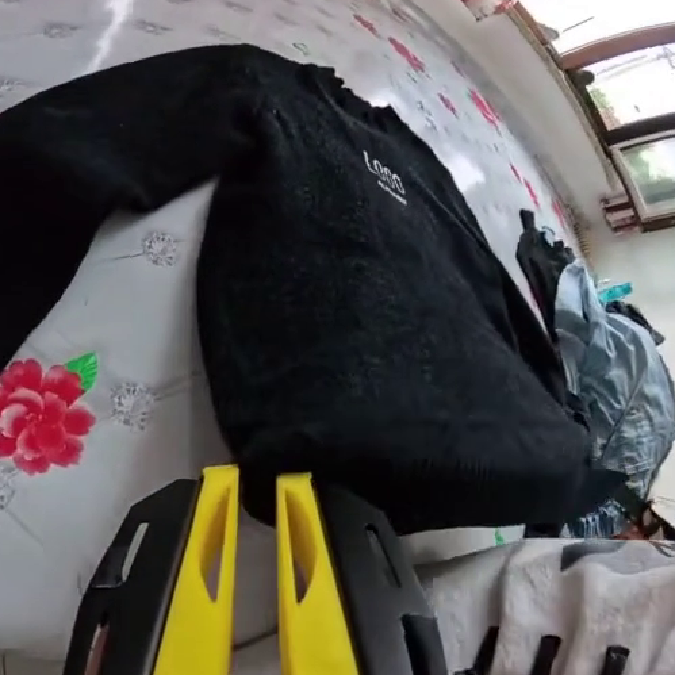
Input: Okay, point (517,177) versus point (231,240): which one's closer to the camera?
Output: point (231,240)
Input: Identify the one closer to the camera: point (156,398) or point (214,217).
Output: point (156,398)
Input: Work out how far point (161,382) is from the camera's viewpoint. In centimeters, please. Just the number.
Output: 23.4
